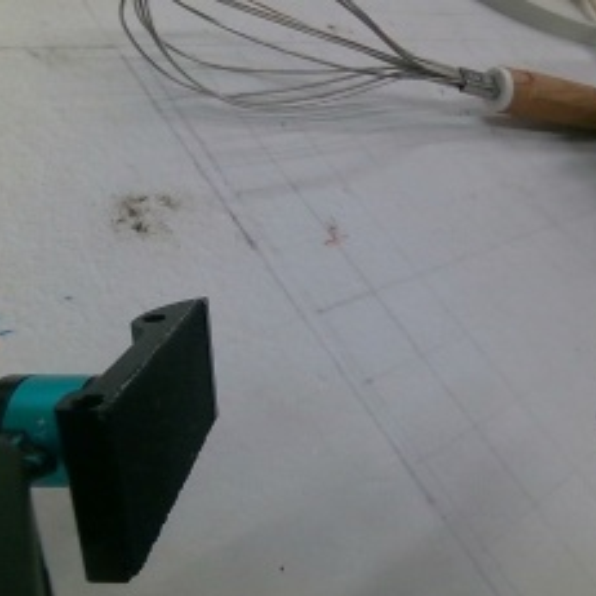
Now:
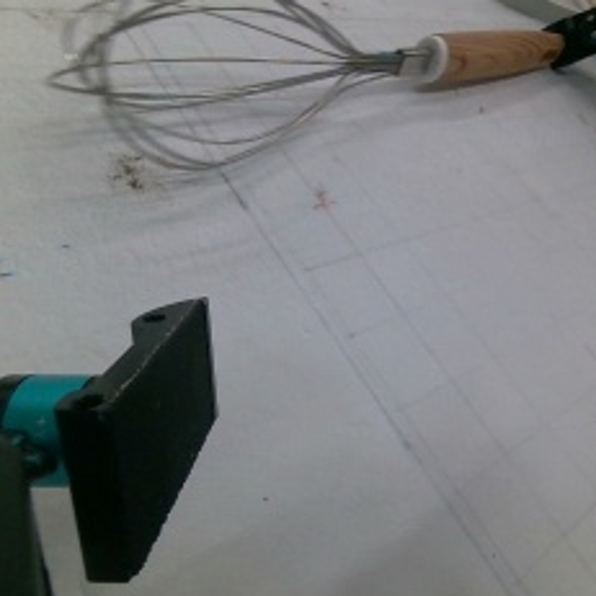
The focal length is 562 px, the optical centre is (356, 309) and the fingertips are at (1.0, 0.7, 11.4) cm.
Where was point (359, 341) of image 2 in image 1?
[376, 387]
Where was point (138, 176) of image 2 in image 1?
[142, 219]
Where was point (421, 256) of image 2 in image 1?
[439, 291]
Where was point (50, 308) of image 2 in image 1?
[51, 367]
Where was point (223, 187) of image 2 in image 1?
[230, 225]
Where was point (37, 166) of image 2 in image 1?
[38, 213]
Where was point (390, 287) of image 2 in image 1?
[407, 326]
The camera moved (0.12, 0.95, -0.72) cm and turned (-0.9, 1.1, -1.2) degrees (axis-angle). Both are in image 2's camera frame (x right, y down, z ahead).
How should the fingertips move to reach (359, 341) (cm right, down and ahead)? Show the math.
Same point in image 1: (376, 387)
Lens distortion: small
With the camera's turn undone = (376, 387) rotated by (0.9, -1.1, 1.2) degrees = (364, 378)
Parallax in y = 378 - 341 = 37 px
Pixels from centre = 378 - 309 = 69 px
Depth = (focal length * move down - pixels from centre * move ahead) / parallax = (562 * 0.95 - 69 * (-0.72)) / 37 = (533.9 - (-49.68)) / 37 = 583.58 / 37 = 15.8 cm
Right of the camera = (x - centre x) * depth / focal length = (359 - 356) * 15.8 / 562 = 0.1 cm
Down from the camera = (y - centre y) * depth / focal length = (341 - 309) * 15.8 / 562 = 0.9 cm
From the fingertips = (right, down, depth) - fingertips = (0.1, 0.9, 15.8) - (1.0, 0.7, 11.4) = (-0.9, 0.2, 4.4) cm
If I closed now, would that point be between the fingertips? no
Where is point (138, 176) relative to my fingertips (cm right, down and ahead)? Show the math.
Same point in image 1: (142, 219)
Lens distortion: small
With the camera's turn undone = (142, 219) rotated by (0.9, -1.1, 1.2) degrees = (131, 205)
Parallax in y = 205 - 176 = 29 px
Pixels from centre = 205 - 309 = -104 px
Depth = (focal length * move down - pixels from centre * move ahead) / parallax = (562 * 0.95 - (-104) * (-0.72)) / 29 = (533.9 - 74.88) / 29 = 459.02 / 29 = 15.8 cm
Right of the camera = (x - centre x) * depth / focal length = (138 - 356) * 15.8 / 562 = -6.1 cm
Down from the camera = (y - centre y) * depth / focal length = (176 - 309) * 15.8 / 562 = -3.7 cm
From the fingertips = (right, down, depth) - fingertips = (-6.1, -3.7, 15.8) - (1.0, 0.7, 11.4) = (-7.1, -4.4, 4.4) cm
If I closed now, would that point be between the fingertips? no
